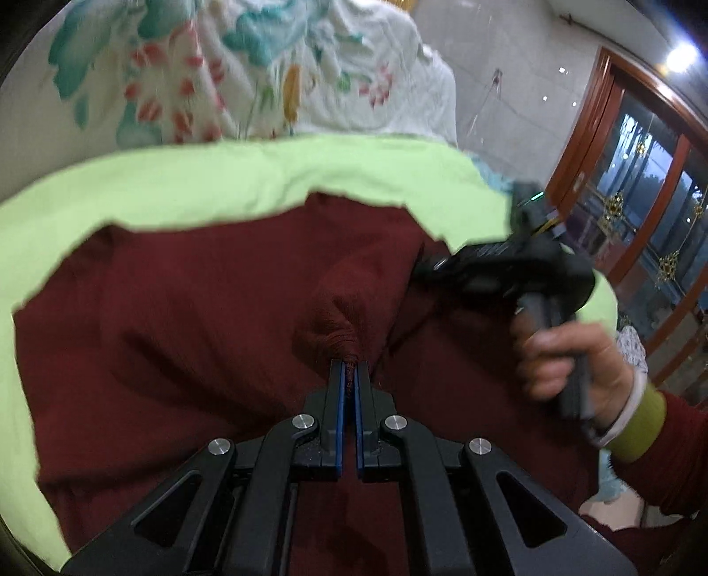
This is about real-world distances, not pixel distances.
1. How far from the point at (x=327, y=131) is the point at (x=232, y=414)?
55.1 cm.
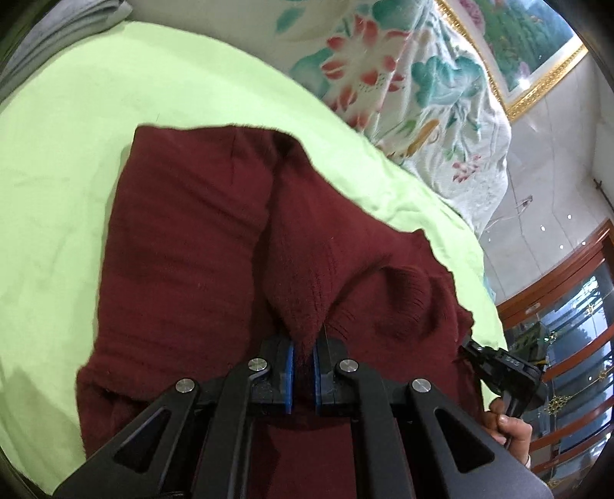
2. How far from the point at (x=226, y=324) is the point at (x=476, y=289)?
68.1 cm.
